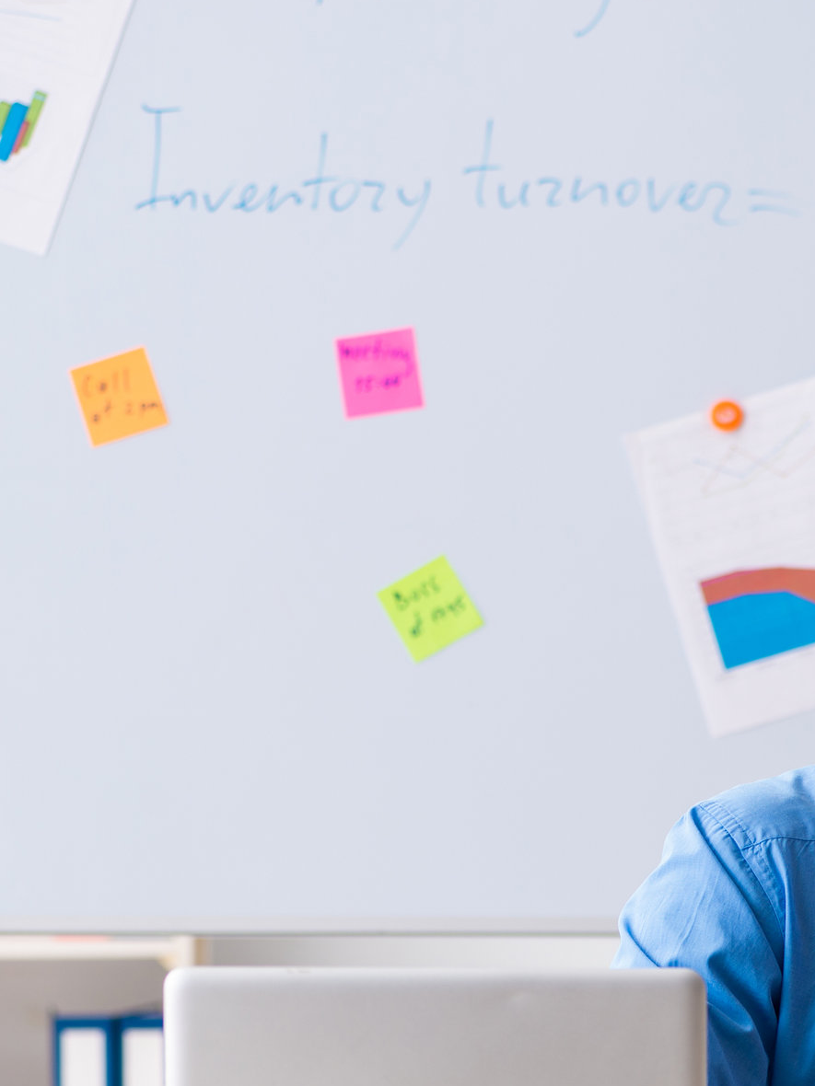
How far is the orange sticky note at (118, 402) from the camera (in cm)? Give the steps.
Edges: (106, 358), (130, 435)
Actual size ~ 7.8 cm
Apparent size = sqrt((130 - 106)**2 + (435 - 358)**2) = 81 px
Focal length ~ 5850 px
Depth = focal length * actual size / apparent size = 5850 * 7.8 / 81 = 563.3 cm
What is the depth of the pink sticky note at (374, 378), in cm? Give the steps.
Edges: (373, 332), (386, 413)
Actual size ~ 7.9 cm
Apparent size = sqrt((386 - 373)**2 + (413 - 332)**2) = 82 px
Depth = focal length * actual size / apparent size = 5850 * 7.9 / 82 = 563.6 cm
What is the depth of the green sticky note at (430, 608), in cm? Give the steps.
Edges: (410, 572), (451, 643)
Actual size ~ 7.9 cm
Apparent size = sqrt((451 - 410)**2 + (643 - 572)**2) = 82 px
Depth = focal length * actual size / apparent size = 5850 * 7.9 / 82 = 563.6 cm
